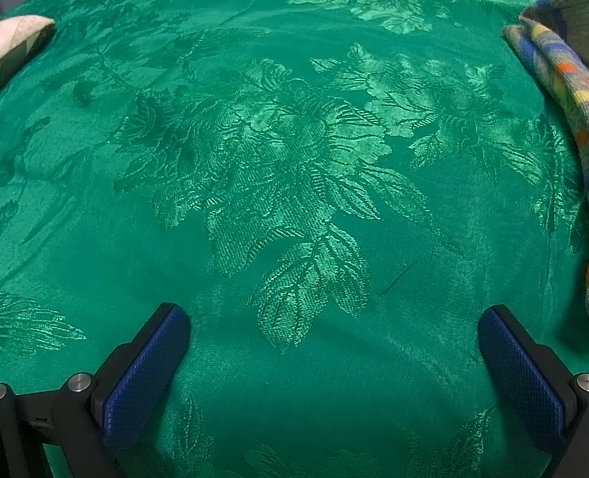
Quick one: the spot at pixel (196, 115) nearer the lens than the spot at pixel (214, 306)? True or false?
False.

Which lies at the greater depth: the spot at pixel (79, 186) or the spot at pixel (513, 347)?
The spot at pixel (79, 186).

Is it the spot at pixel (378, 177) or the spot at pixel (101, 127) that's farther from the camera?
The spot at pixel (101, 127).

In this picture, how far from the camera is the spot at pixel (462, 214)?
About 0.103 m.

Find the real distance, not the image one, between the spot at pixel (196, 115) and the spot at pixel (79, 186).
About 0.061 m.

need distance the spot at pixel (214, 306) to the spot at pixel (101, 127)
About 0.115 m.

